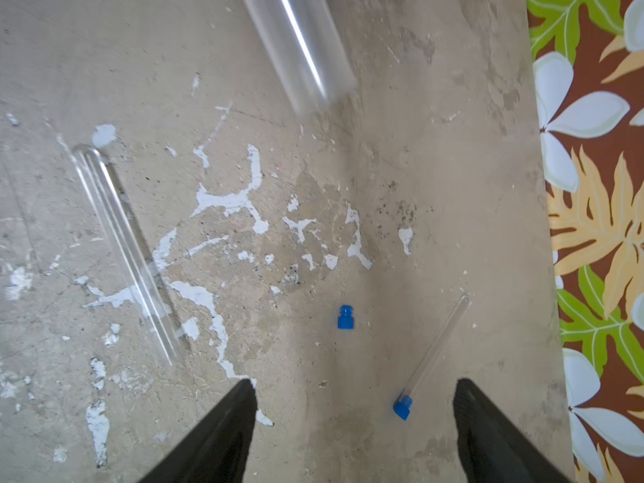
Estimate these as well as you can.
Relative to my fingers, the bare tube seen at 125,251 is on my left.
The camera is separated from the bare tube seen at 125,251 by 191 mm.
